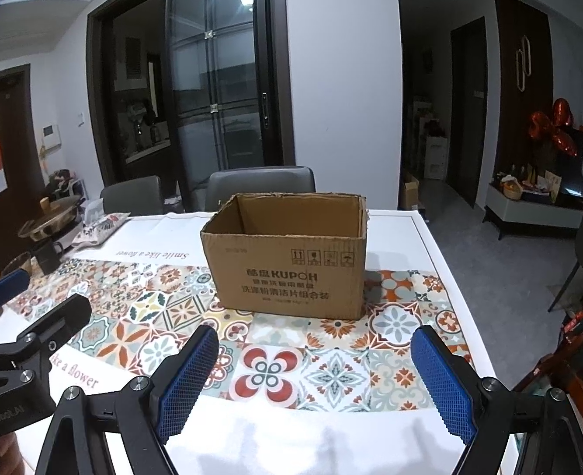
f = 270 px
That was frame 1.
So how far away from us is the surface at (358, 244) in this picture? Around 0.323 m.
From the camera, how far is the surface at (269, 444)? Around 0.238 m.
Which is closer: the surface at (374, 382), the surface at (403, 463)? The surface at (403, 463).
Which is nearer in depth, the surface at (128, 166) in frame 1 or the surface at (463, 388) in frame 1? The surface at (463, 388) in frame 1.
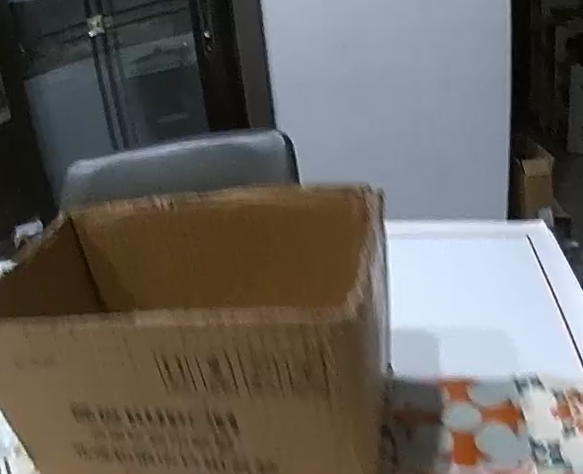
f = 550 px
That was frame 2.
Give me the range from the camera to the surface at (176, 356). Around 0.245 m.
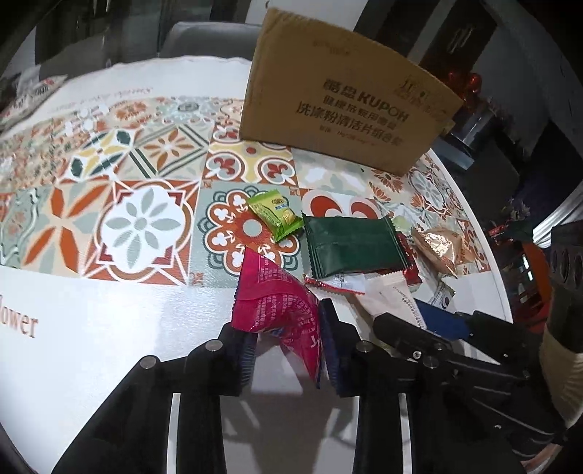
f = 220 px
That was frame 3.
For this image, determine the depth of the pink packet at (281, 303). Around 0.105 m.
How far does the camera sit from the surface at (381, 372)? Around 0.064 m.
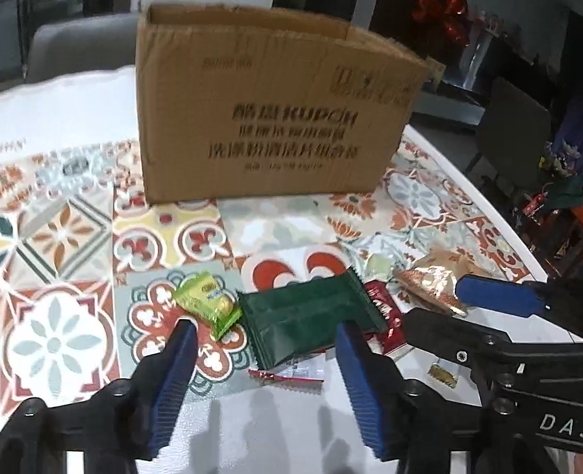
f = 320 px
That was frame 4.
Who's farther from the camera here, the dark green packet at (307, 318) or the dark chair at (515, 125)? The dark chair.
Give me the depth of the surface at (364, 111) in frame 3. Around 0.192 m.
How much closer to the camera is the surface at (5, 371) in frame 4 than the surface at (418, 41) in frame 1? 2.731 m.
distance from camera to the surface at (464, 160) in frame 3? Around 2.126 m.
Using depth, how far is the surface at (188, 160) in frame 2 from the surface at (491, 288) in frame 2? Around 0.450 m.
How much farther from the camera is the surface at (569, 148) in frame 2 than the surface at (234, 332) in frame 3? 3.131 m.
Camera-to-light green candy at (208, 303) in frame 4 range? Around 0.190 m.
